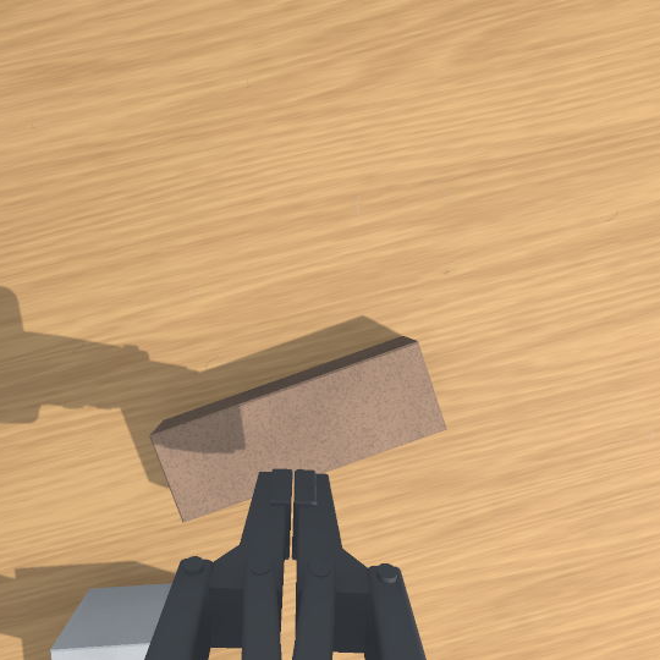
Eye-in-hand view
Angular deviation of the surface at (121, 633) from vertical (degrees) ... 0
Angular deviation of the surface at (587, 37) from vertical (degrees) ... 90
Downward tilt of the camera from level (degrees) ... 82
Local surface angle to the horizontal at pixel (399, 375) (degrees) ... 0
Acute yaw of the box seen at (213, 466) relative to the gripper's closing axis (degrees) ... 21
